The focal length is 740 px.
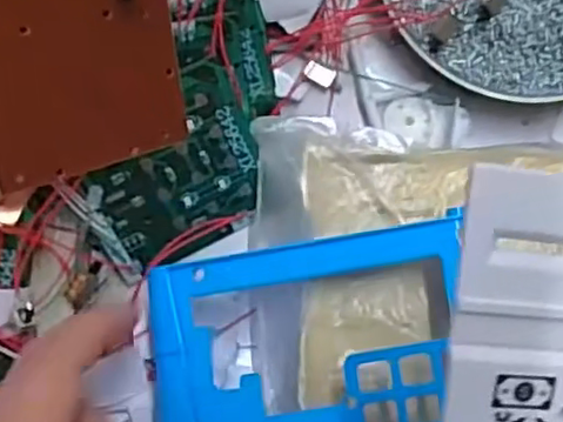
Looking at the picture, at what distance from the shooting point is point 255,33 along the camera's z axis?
0.30m

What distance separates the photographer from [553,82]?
0.32 metres

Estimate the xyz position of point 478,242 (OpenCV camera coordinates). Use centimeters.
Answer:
(4.2, 0.7, 15.2)

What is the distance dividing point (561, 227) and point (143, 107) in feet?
0.59

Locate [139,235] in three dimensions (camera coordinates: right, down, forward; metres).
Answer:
(-0.057, 0.011, 0.314)

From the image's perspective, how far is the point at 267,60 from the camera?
314mm

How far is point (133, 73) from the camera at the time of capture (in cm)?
28.0

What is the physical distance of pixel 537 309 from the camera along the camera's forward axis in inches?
6.13

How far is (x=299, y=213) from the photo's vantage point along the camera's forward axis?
0.29 metres

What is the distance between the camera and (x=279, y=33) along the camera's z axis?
12.64 inches

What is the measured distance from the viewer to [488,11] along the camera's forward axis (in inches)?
12.76

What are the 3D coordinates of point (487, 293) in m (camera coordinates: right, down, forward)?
(0.044, 0.018, 0.153)

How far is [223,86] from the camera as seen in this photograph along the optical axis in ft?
0.98
